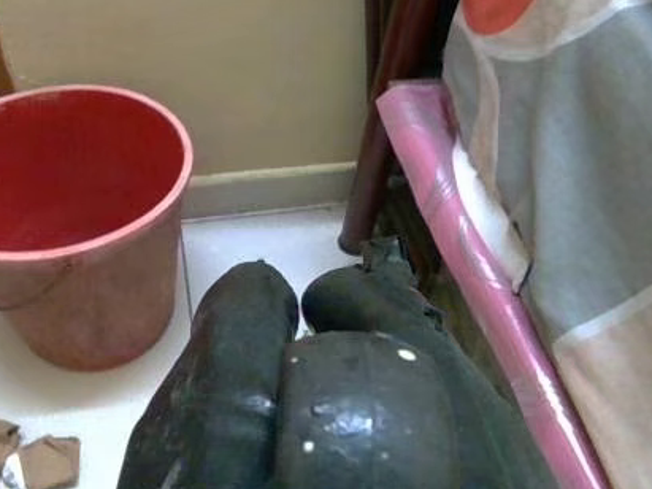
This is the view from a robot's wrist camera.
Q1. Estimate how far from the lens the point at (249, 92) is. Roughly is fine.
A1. About 35 inches.

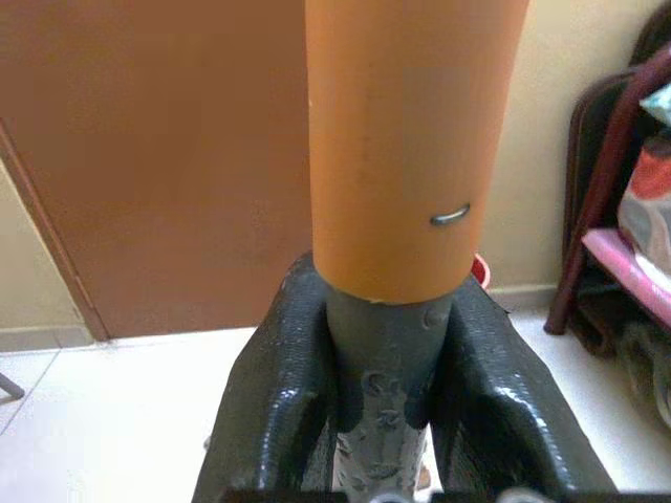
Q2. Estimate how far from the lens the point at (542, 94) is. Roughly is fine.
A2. About 37 inches.

